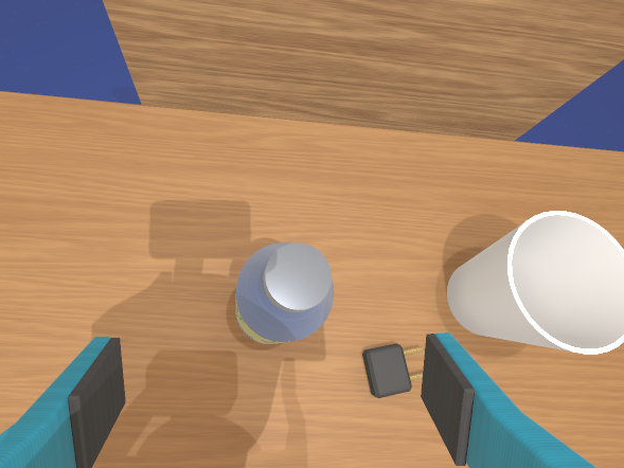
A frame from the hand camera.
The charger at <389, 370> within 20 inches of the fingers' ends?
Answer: yes
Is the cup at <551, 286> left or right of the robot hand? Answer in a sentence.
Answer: The cup at <551, 286> is positioned to the gripper's right.
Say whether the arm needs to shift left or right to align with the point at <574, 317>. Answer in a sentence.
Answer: With respect to the fingers, the point at <574, 317> is located on the right.
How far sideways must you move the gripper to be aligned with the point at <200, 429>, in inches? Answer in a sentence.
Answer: The off-center distance of the point at <200, 429> from the gripper centerline is 2.2 inches to the left.
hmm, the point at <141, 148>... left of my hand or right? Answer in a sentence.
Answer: To grasp the point at <141, 148>, the jaws have to slide left.
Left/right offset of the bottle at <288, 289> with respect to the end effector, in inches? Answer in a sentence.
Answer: Lining my fingers up with the bottle at <288, 289> takes a sideways move of 0.2 inches to the right.
